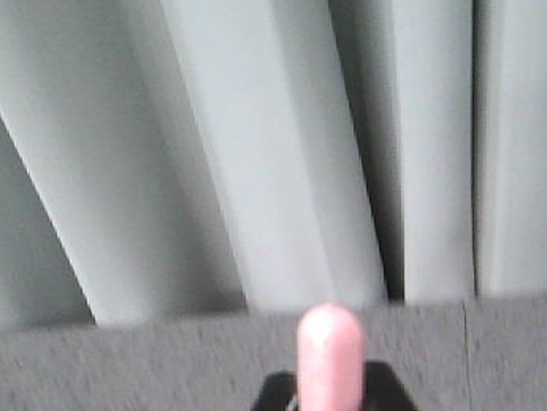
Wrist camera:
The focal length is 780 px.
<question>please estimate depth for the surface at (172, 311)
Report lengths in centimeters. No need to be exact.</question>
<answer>Roughly 50 cm</answer>
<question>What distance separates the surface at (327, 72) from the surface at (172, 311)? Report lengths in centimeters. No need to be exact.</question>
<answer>Roughly 20 cm</answer>
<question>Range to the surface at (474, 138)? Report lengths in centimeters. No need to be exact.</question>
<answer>Roughly 40 cm</answer>
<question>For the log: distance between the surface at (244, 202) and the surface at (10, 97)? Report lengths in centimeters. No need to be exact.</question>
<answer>Roughly 13 cm</answer>
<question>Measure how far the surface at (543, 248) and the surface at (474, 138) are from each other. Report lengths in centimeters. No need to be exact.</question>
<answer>Roughly 8 cm</answer>
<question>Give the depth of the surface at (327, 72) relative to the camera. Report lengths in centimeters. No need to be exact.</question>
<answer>Roughly 38 cm</answer>
